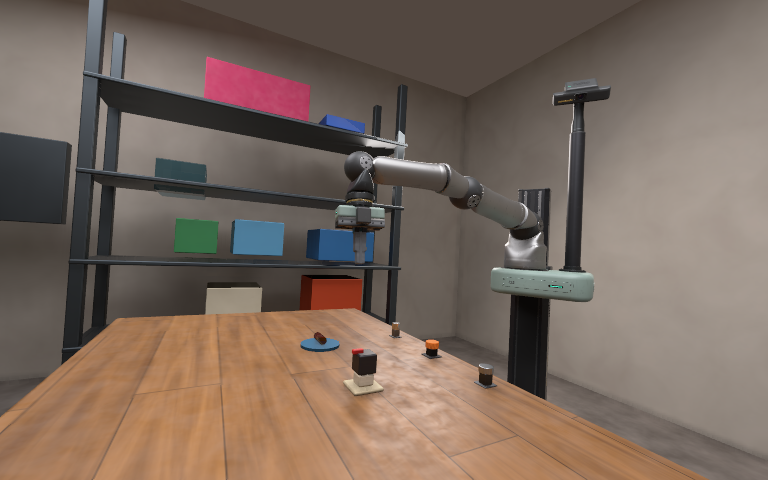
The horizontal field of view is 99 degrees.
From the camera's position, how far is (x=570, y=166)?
4.064ft

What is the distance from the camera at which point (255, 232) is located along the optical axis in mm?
2096

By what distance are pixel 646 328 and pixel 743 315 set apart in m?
0.492

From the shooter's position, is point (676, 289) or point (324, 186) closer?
point (676, 289)

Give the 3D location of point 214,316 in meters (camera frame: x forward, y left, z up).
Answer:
(1.230, 0.634, -0.286)

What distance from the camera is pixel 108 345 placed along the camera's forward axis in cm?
85.0

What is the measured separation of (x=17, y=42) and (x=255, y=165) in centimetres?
163.2

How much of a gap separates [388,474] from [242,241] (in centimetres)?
189.0

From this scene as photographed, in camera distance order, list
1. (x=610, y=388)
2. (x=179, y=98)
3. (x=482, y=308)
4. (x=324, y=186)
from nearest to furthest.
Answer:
(x=179, y=98)
(x=610, y=388)
(x=324, y=186)
(x=482, y=308)

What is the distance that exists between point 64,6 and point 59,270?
185.1 cm

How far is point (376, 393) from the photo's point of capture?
2.140ft

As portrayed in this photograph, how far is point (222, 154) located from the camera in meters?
2.769

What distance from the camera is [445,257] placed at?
386.8 cm

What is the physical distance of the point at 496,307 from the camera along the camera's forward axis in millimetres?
3406

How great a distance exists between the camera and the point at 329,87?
10.509 ft

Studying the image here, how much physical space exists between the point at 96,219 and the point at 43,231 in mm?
296

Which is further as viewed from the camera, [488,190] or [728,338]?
[728,338]

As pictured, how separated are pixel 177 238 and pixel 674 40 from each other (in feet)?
11.179

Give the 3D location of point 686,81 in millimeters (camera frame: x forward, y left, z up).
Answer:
(2122, -1954, 1024)

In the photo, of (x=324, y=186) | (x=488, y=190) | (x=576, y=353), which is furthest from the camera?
(x=324, y=186)

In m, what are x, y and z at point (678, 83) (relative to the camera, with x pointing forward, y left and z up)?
(2.159, -1.935, 1.028)

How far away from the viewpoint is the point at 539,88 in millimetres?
3100

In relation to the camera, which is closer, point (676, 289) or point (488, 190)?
point (488, 190)
